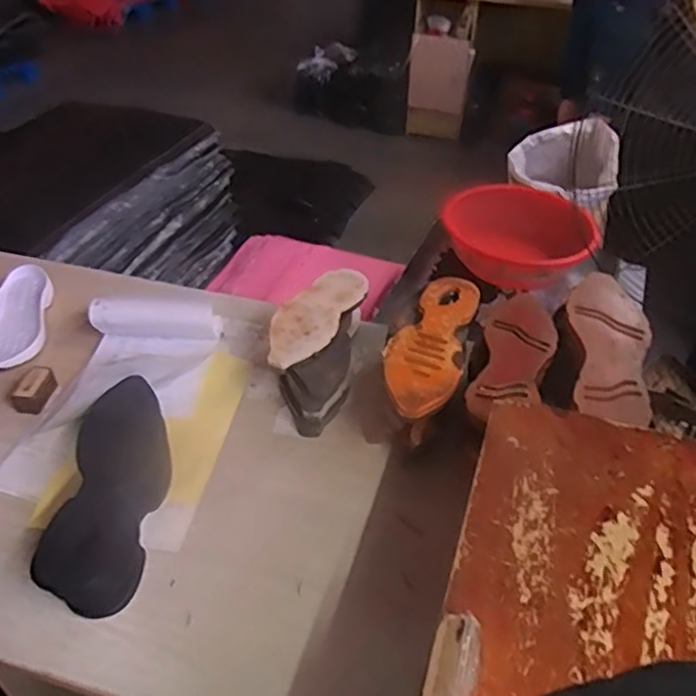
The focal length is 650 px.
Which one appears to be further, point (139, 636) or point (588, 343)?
point (588, 343)

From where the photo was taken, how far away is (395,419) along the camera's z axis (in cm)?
82.8

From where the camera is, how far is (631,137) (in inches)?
89.01

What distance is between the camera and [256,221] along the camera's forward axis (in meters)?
2.262

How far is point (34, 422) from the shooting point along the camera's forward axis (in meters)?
0.953

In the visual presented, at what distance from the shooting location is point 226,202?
207.7 centimetres

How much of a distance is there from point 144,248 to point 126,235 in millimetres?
89

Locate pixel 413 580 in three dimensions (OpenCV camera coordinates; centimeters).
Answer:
(7.7, 27.6, 76.6)

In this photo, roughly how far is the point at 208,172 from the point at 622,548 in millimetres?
1668

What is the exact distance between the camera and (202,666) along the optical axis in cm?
69.4

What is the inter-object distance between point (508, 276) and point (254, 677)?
48.21 inches

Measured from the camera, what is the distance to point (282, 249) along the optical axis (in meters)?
2.102

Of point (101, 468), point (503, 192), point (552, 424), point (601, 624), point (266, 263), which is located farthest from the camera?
point (266, 263)

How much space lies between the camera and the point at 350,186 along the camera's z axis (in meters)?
2.354

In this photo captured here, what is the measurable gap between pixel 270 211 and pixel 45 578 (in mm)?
1763

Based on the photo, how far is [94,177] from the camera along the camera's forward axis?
172.1 centimetres

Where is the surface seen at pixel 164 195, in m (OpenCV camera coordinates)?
(-0.500, -0.417, 1.760)

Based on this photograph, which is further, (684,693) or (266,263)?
(266,263)

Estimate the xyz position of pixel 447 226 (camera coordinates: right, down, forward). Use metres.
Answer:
(0.264, -0.324, 1.715)

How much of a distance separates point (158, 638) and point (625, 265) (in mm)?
1529

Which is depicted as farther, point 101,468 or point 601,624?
point 101,468

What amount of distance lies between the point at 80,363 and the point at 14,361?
0.312ft

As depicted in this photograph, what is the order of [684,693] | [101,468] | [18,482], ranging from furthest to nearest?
[18,482] → [101,468] → [684,693]
